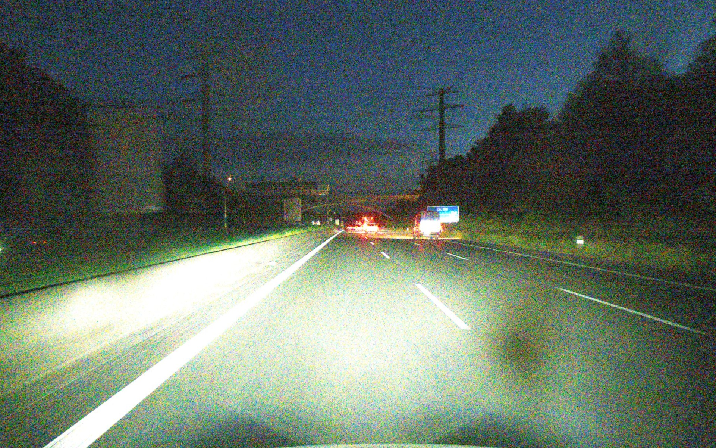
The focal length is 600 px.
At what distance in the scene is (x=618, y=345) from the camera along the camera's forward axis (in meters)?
7.78

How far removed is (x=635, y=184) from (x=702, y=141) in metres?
8.10

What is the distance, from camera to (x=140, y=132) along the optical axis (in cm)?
1264

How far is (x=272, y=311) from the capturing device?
33.6 ft

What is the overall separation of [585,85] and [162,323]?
149 ft

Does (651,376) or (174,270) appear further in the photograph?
(174,270)

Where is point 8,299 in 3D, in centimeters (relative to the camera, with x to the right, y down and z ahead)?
(-331, 71, 560)

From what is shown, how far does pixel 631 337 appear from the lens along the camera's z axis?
8.40m

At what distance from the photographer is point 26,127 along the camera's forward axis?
43.1m

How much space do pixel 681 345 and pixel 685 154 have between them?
2524 cm

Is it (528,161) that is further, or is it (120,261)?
(528,161)

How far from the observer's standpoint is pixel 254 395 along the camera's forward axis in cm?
545

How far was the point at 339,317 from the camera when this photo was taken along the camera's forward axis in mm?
9828

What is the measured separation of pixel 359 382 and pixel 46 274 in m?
3.65

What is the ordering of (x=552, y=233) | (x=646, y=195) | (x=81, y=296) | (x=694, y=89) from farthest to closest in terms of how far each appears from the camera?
1. (x=552, y=233)
2. (x=646, y=195)
3. (x=694, y=89)
4. (x=81, y=296)

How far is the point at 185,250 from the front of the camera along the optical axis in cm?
1194

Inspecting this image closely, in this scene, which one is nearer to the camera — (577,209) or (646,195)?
(646,195)

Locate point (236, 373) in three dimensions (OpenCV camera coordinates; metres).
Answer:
(-1.30, 1.49, 6.16)

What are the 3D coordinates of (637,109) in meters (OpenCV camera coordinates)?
(18.76, -7.25, 41.26)

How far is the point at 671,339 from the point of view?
322 inches

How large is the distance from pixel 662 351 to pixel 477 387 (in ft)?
10.0

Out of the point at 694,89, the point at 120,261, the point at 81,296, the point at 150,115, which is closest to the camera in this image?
the point at 81,296

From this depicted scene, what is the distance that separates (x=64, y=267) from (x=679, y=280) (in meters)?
15.9
